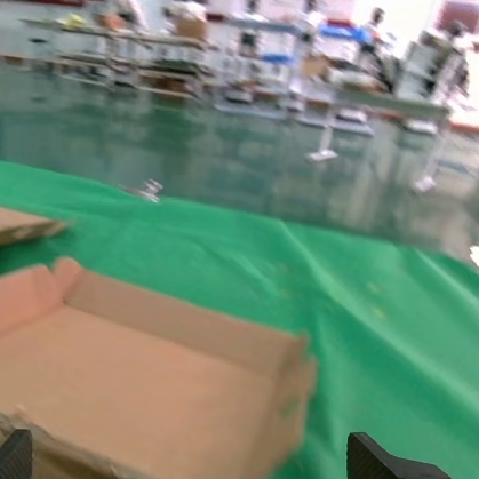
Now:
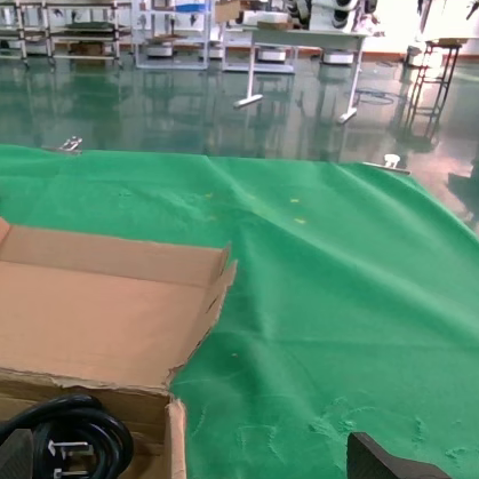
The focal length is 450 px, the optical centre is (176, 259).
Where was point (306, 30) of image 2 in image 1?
[392, 96]
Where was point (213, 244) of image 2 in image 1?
[284, 325]
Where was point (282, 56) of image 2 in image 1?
[361, 116]
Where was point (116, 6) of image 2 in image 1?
[203, 48]
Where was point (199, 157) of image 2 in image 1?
[275, 221]
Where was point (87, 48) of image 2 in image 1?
[170, 84]
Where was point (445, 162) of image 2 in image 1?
out of view
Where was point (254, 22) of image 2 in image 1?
[340, 81]
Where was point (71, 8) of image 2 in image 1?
[161, 45]
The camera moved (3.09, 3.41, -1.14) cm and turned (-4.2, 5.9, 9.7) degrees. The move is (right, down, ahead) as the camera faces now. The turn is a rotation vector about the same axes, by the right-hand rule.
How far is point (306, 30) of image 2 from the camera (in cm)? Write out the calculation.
Same point in image 1: (392, 96)
Lens distortion: small
With the camera's turn undone = (392, 96) rotated by (4.2, -5.9, -9.7) degrees = (311, 35)
Shift in x = 311 - 306 = 5 px, too small to triangulate
Estimated depth ~ 295.7 cm
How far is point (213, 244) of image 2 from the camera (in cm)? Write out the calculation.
Same point in image 1: (284, 325)
Lens distortion: small
With the camera's turn undone = (284, 325) rotated by (4.2, -5.9, -9.7) degrees = (242, 276)
Shift in y = 276 - 244 = 32 px
Pixels from centre = 276 - 259 = 17 px
Depth = (focal length * move down - pixels from centre * move ahead) / shift = (450 * 3.41 - 17 * (-1.14)) / 32 = (1534.5 - (-19.38)) / 32 = 1553.88 / 32 = 48.6 cm
